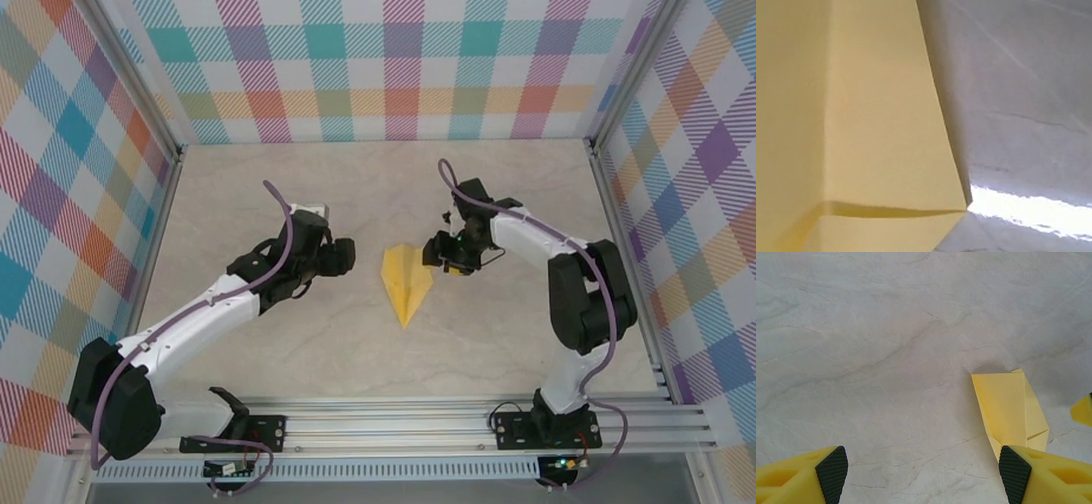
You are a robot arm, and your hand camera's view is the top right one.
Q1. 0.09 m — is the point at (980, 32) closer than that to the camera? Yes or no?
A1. No

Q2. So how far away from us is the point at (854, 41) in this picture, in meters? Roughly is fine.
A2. Maybe 0.14 m.

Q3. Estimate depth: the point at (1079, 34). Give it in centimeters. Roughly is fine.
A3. Somewhere near 12 cm.

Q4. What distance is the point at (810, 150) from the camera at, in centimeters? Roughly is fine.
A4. Around 15 cm.

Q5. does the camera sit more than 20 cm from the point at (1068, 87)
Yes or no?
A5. No

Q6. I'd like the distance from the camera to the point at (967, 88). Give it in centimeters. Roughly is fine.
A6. The depth is 13 cm.

